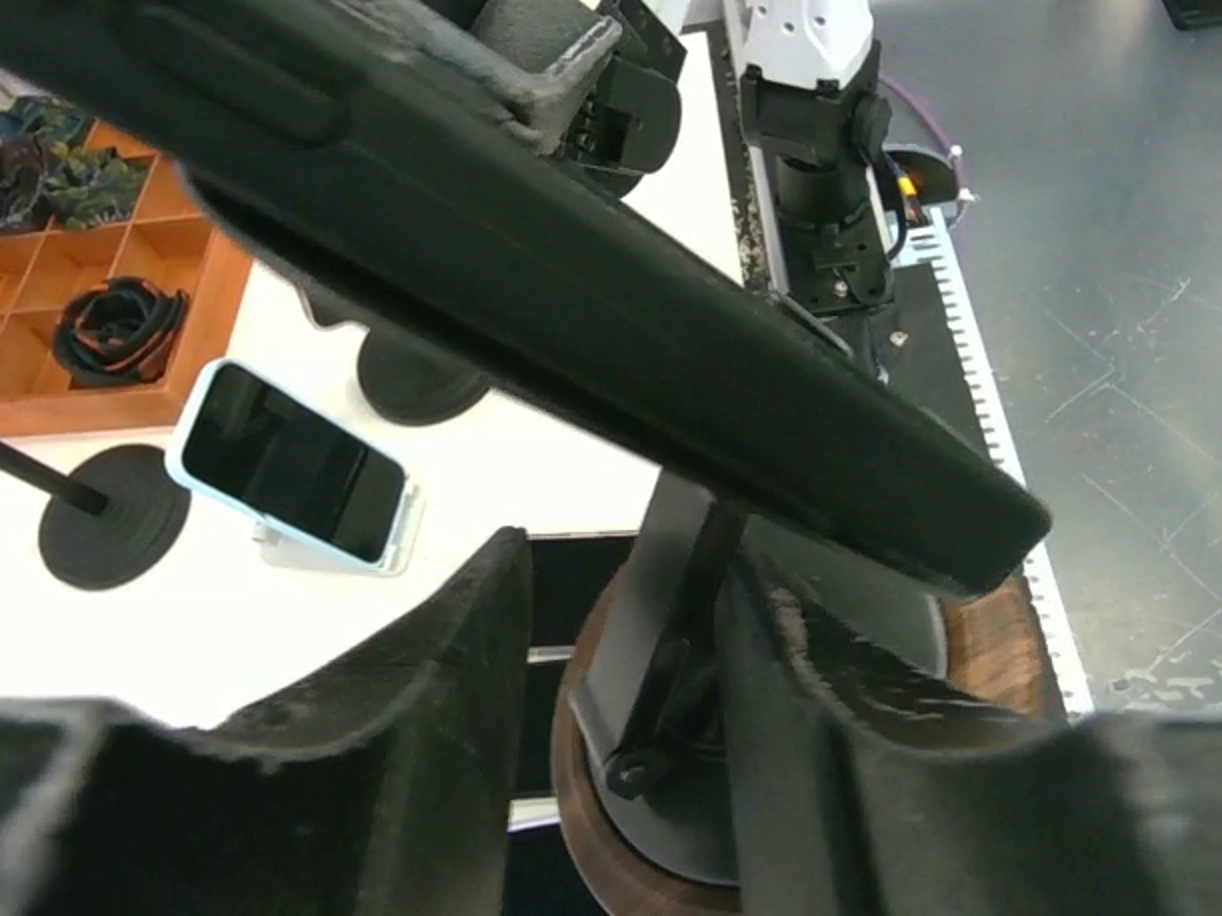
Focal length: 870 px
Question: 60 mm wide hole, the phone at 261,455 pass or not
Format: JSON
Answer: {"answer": false}

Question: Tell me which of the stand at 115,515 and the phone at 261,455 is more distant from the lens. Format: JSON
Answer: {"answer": "stand"}

